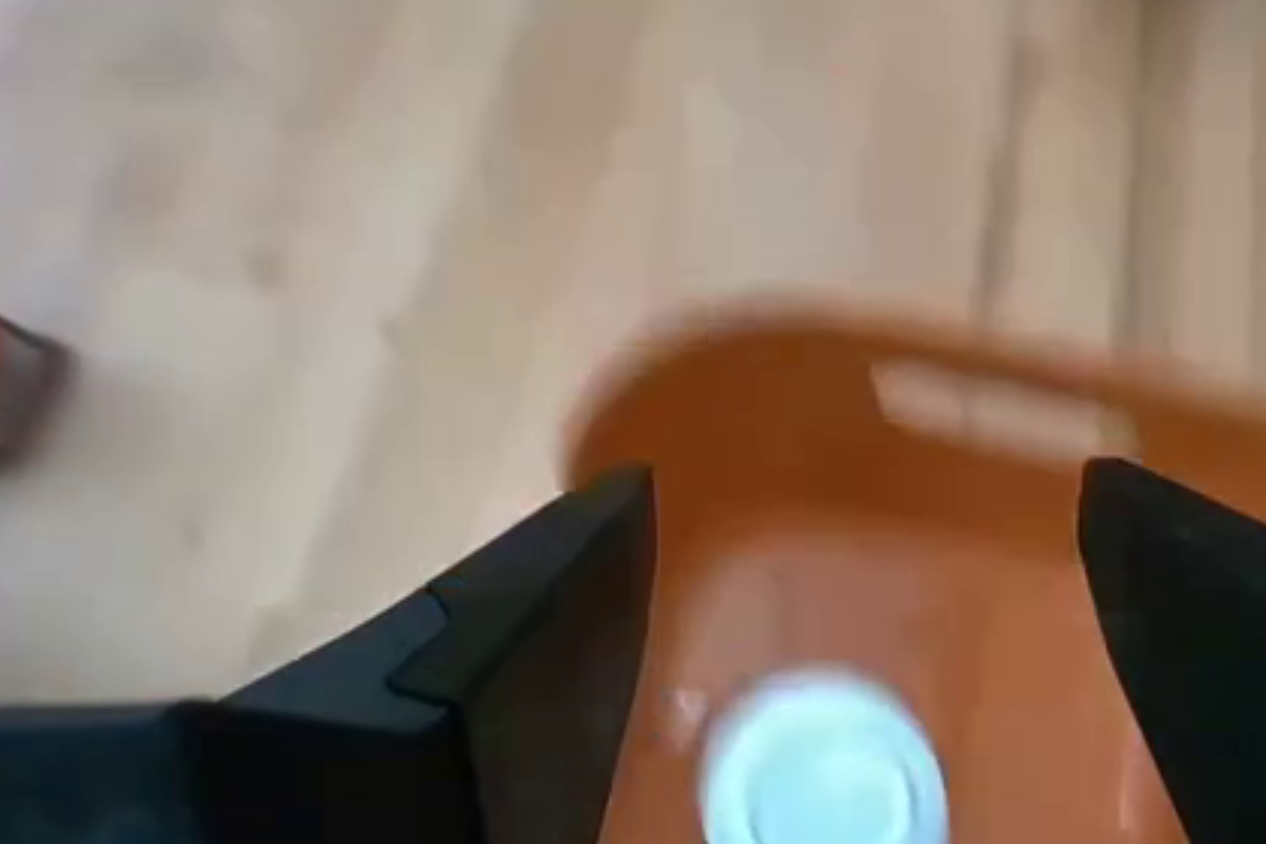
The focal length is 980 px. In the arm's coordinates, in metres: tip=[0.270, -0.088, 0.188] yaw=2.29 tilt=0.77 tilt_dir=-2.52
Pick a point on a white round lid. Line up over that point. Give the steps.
White round lid: pixel (821, 779)
Spot straight below the gripper: (740, 679)
Error right in the picture ≈ 0.009 m
Error up in the picture ≈ -0.028 m
Picture right, in the arm's axes = (cos(yaw), sin(yaw)) = (cos(2.29), sin(2.29)) = (-0.659, 0.752)
Picture up, in the arm's axes = (-sin(yaw), cos(yaw)) = (-0.752, -0.659)
Move = error right * picture right + error up * picture up = 0.009 * (-0.659, 0.752) + (-0.028) * (-0.752, -0.659) = (0.015, 0.025) m
Target = tip + move = (0.270, -0.088) + (0.015, 0.025) = (0.285, -0.063) m
Length of the move = sqrt(0.015^2 + 0.025^2) = 0.029 m
Already lined up (within 0.02 m)? 0.029 >= 0.02, so no
